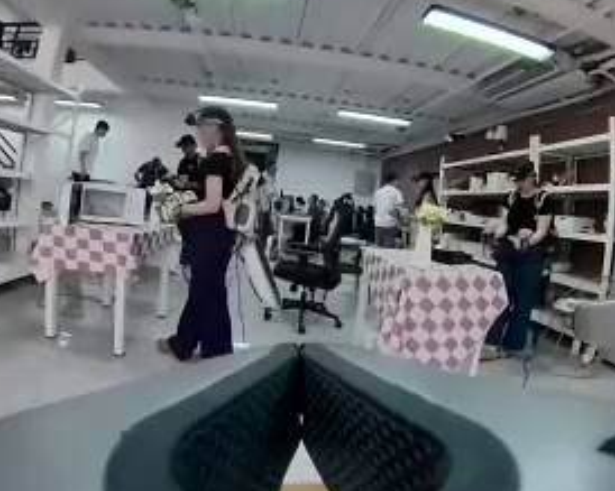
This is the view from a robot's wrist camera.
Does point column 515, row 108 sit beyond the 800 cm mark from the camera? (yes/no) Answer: No
